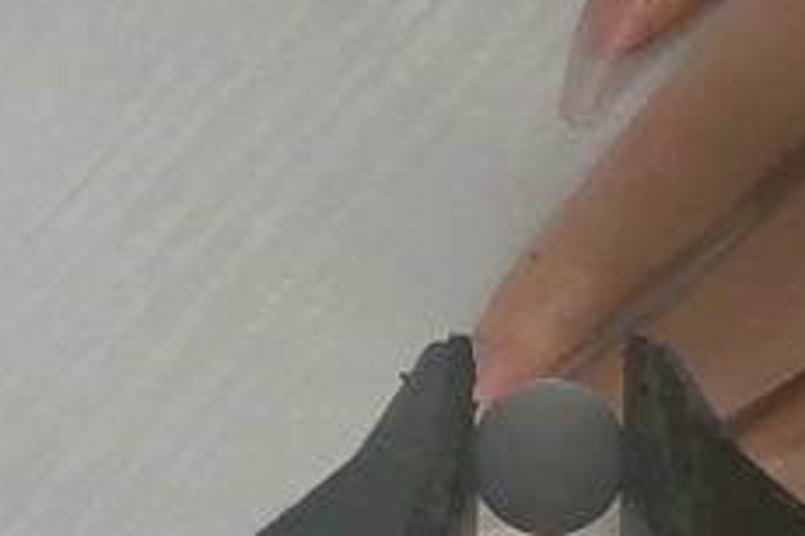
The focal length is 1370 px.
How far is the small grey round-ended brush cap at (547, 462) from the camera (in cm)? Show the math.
Physical size ≈ 1.5 cm
Opposite edges: (547, 380), (547, 534)
Size in the image = 534 − 380 = 154 px
Depth = focal length × physical size / size in the image = 1370 × 1.5 / 154 = 13.3 cm
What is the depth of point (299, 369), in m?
0.199
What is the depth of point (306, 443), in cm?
19.9
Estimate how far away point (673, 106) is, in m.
0.166
